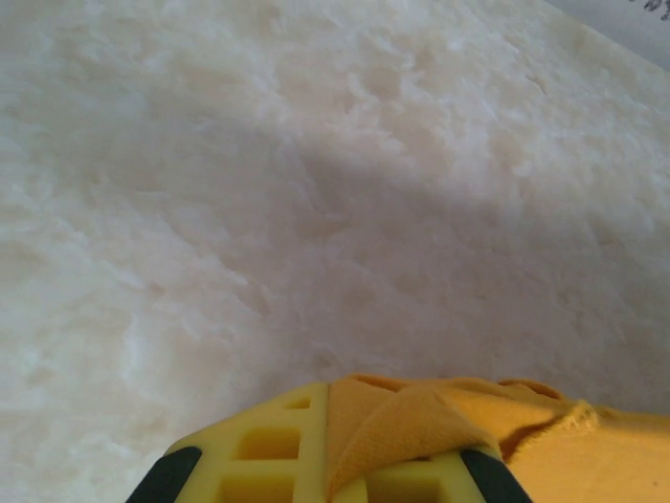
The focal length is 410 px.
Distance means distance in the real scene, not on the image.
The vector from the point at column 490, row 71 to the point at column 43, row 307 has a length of 42.2 cm.
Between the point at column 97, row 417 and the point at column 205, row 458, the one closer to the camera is the point at column 205, row 458.
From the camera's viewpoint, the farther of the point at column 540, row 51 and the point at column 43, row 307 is the point at column 540, row 51.
